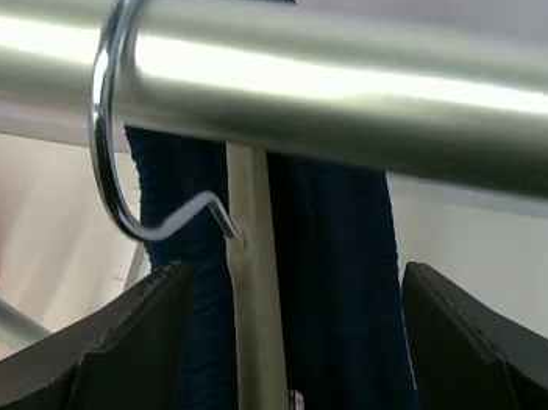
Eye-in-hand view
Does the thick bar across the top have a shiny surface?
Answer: Yes, the bar has a bright, shiny surface.
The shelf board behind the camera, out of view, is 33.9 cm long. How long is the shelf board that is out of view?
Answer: 33.9 cm
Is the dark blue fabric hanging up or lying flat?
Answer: Hanging up
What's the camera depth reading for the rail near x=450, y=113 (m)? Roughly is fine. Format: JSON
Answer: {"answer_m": 0.07}
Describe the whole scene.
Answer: A curved, shiny metal hook loops over a thick silver bar that crosses the top of the view. Below it is a pale hanger with dark blue ribbed fabric behind it, against a light background. Two black gripper fingers reach in from the lower left and lower right.
